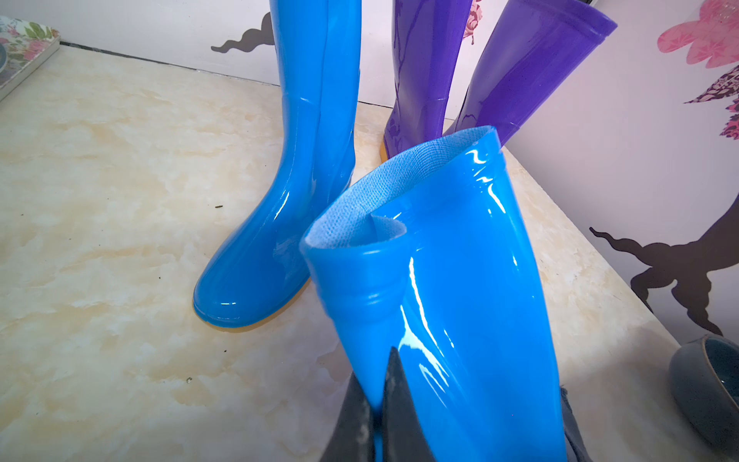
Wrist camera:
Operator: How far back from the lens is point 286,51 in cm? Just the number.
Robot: 18.9
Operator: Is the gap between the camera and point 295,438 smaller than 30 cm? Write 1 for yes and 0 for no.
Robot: 1
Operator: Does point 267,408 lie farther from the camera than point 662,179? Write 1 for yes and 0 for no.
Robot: 0
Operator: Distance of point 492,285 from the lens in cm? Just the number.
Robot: 11.7
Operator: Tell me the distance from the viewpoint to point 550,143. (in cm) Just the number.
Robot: 66.9
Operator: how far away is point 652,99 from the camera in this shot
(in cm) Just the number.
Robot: 49.6
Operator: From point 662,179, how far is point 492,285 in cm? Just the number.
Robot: 62.6
